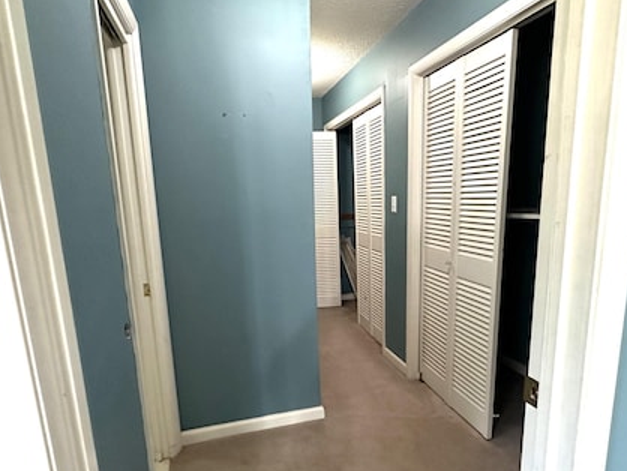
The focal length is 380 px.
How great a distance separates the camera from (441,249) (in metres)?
2.40

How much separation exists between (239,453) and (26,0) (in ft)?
6.64

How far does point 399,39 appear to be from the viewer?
2.75m

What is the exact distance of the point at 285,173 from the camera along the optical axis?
2112 mm

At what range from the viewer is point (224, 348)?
2114 mm

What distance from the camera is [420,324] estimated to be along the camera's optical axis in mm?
2683

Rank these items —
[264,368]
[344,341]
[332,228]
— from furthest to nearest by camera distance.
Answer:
[332,228] → [344,341] → [264,368]

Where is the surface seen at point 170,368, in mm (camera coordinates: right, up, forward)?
(-735, -702, 1973)

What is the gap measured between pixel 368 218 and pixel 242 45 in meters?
1.96

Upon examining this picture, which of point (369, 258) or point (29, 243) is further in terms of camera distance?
point (369, 258)

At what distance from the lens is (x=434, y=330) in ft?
8.22

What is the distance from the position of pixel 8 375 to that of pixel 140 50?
1.79 metres

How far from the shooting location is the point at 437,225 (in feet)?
8.07

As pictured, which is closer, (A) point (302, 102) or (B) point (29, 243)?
(B) point (29, 243)

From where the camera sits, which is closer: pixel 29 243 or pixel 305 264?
pixel 29 243

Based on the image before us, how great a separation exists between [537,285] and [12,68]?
2.83 feet

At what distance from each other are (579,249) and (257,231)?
167 cm

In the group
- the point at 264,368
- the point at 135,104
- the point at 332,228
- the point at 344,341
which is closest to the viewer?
the point at 135,104

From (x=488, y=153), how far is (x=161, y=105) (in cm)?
164

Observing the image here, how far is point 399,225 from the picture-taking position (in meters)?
2.88

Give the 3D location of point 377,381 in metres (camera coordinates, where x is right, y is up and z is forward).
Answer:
(0.49, -1.11, 2.74)

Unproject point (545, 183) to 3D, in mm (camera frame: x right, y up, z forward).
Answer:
(426, 90, 687)

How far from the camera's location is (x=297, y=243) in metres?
2.16
